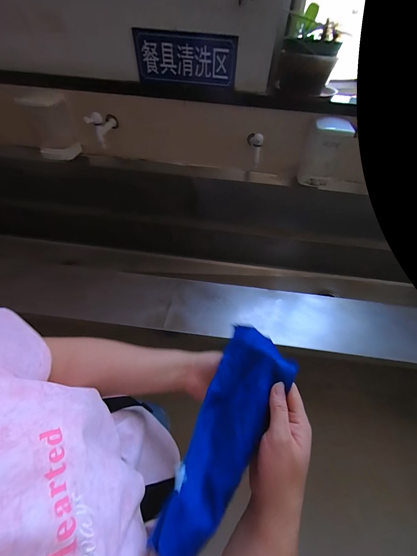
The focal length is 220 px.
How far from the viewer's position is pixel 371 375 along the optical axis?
135.5 cm

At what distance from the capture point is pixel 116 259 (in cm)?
115.5

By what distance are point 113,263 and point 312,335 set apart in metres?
0.970

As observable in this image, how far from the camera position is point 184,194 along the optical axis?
0.938m

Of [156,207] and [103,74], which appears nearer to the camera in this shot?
[103,74]

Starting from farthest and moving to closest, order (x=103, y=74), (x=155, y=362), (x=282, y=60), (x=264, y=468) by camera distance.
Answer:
(x=103, y=74) > (x=282, y=60) > (x=155, y=362) > (x=264, y=468)

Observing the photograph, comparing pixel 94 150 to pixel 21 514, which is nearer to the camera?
pixel 21 514

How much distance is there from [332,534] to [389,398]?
710 millimetres

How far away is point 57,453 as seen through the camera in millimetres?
186

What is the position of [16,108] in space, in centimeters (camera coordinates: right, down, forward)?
(-63.2, -56.0, 71.8)

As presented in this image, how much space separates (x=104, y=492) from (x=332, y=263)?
3.440 feet

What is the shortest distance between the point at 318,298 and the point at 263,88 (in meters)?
0.667

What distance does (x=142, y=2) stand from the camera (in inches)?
15.79

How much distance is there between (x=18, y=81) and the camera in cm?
69.5

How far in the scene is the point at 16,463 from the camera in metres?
0.163

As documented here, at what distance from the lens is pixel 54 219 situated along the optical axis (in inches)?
41.50

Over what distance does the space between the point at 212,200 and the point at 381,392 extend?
56.85 inches

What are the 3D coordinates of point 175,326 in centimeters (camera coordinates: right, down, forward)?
(-9.6, 14.1, 67.3)

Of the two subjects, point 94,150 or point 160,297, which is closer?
point 160,297

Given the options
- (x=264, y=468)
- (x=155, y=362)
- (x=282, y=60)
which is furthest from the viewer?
(x=282, y=60)

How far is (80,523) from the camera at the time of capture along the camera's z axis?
17.0cm

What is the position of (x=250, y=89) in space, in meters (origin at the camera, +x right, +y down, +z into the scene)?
(0.122, -0.549, 0.609)

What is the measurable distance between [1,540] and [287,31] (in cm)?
99.7
